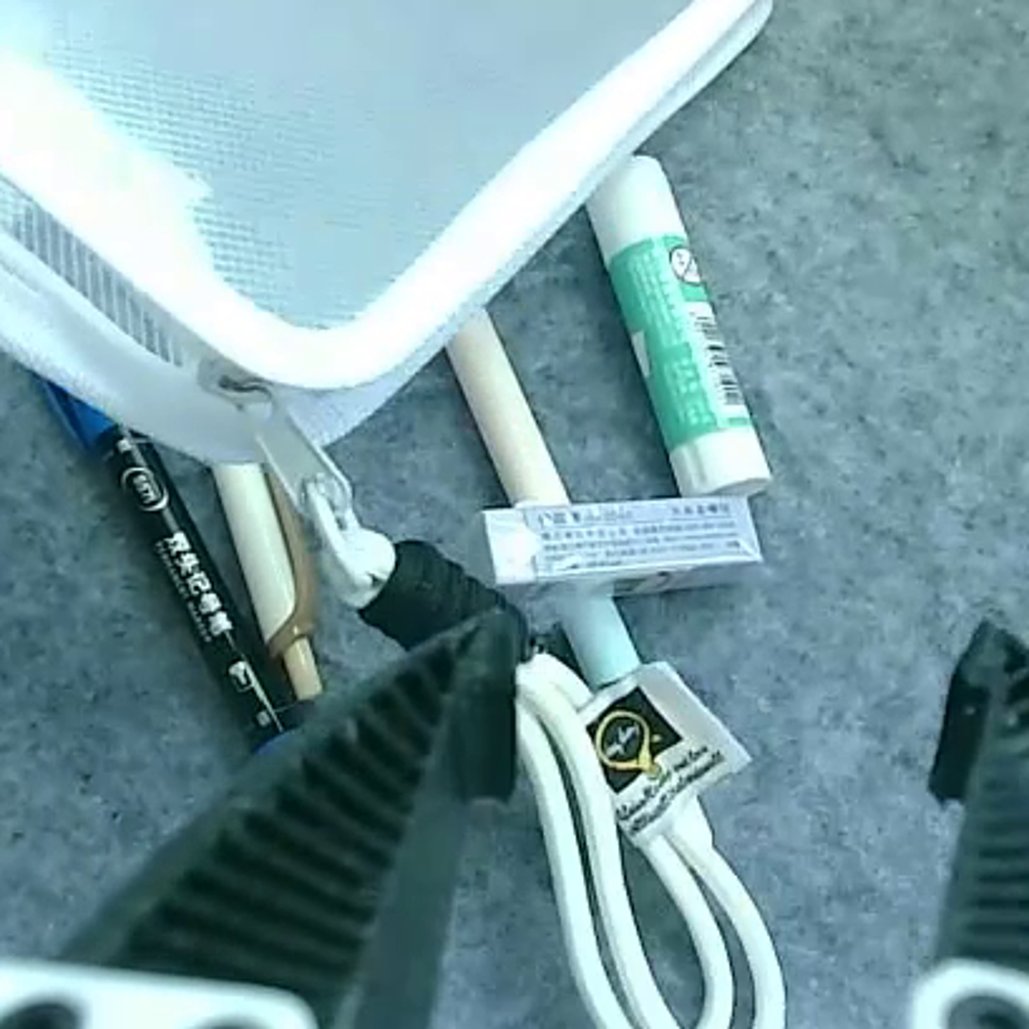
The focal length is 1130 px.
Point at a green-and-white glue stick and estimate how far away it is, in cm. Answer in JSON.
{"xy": [678, 333], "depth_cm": 24.8}
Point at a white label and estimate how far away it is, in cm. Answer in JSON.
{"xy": [622, 539], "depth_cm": 22.8}
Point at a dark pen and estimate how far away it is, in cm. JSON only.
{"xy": [187, 572], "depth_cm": 23.3}
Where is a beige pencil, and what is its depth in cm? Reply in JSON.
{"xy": [501, 413], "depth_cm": 24.6}
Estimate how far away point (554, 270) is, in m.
0.27
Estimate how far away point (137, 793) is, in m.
0.23
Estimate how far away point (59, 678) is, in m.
0.23
